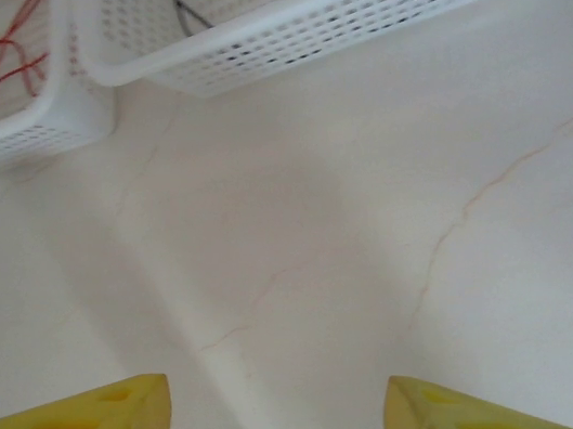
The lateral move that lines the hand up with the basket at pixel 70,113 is 16.1 cm to the left.
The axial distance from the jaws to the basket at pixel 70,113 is 27.0 cm.
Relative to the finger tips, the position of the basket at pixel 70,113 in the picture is higher.
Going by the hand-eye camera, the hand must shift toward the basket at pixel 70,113 up.
